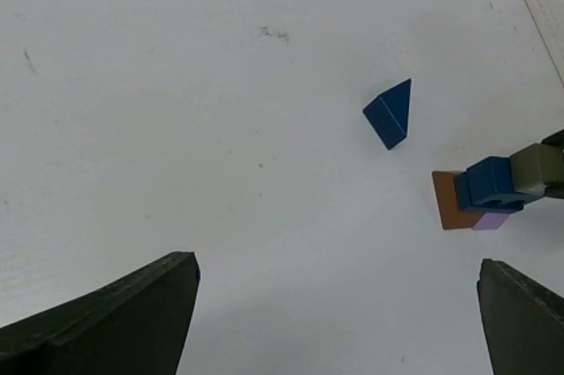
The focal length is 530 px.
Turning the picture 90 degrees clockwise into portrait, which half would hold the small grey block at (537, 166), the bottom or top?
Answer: bottom
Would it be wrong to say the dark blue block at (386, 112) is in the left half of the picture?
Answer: yes
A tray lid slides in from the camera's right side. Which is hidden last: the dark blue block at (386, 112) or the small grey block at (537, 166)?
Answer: the dark blue block
